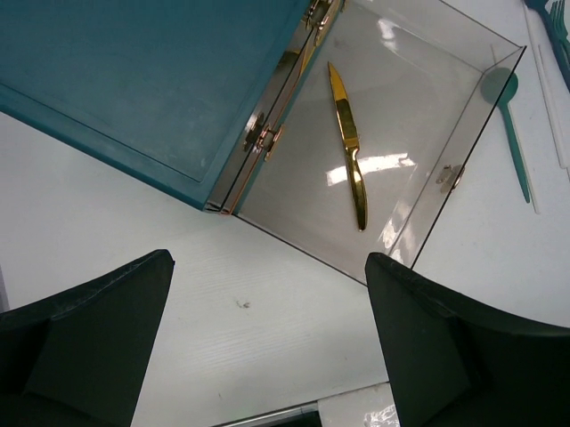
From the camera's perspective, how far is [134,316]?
0.370 ft

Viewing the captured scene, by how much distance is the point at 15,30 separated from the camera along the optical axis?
201 mm

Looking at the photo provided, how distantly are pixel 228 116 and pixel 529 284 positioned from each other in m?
0.453

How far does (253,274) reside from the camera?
17.21 inches

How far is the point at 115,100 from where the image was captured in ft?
0.663

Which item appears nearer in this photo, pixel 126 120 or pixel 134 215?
pixel 126 120

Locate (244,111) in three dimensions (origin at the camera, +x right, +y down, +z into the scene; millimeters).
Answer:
(-22, -64, 205)

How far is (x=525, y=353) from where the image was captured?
54 mm

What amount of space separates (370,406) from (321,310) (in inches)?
5.43

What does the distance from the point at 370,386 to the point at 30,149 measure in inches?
20.56

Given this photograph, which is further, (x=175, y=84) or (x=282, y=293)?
(x=282, y=293)

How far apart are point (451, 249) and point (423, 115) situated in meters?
0.178

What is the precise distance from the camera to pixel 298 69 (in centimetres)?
32.3

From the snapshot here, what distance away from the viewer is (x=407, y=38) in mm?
450

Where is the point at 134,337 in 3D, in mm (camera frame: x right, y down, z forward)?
(-48, 39, 113)

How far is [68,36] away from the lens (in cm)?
20.2

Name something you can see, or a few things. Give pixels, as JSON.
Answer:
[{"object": "pulled-out clear drawer", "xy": [419, 99]}]

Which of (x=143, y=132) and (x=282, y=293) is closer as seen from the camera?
(x=143, y=132)
